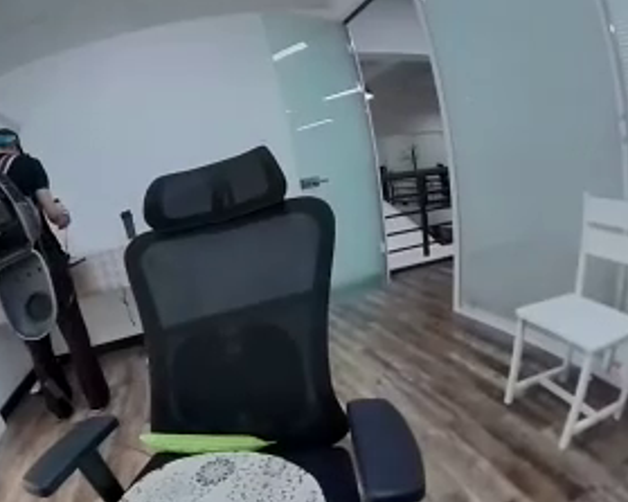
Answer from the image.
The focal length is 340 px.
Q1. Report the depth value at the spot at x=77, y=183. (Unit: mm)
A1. 2144 mm

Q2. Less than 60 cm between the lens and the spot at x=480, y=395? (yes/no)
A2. no

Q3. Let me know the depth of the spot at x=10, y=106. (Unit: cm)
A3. 189.8 cm

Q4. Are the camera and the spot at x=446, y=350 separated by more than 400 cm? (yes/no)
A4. no

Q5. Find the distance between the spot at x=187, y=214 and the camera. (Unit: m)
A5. 0.809 m

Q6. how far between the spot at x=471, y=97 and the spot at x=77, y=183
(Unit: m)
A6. 2.619 m

